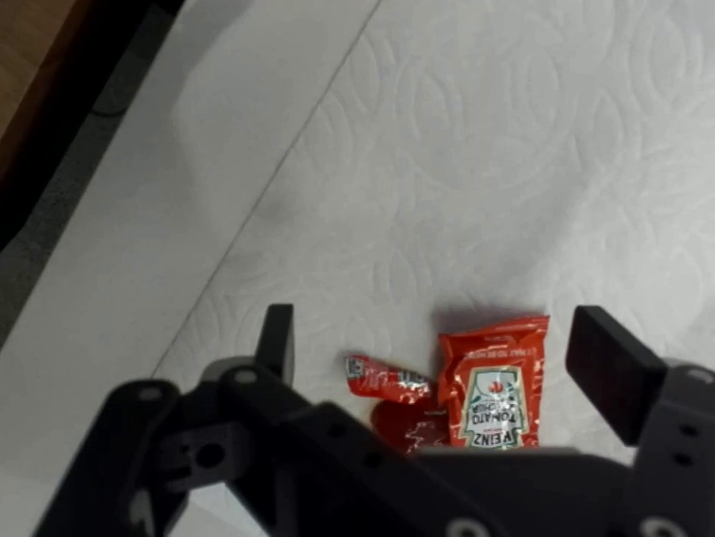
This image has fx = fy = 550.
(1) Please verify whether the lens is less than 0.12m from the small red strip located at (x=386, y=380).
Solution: No.
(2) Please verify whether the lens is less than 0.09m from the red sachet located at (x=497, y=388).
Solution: No.
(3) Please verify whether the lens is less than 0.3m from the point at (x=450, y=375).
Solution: Yes.
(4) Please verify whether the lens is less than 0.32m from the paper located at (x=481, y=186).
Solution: Yes.
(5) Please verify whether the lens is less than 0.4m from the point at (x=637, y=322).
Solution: Yes.
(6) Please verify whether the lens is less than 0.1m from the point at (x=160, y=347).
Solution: No.
